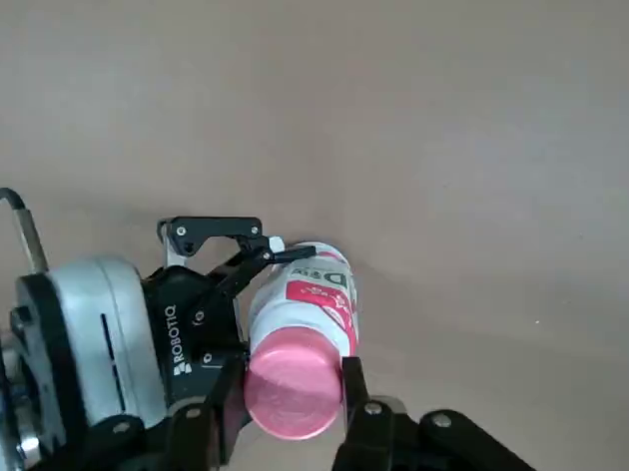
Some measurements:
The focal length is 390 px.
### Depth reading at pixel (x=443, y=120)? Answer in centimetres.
32.6

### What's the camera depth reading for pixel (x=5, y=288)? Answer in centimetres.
36.0

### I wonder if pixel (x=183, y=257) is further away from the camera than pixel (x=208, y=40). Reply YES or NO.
NO.

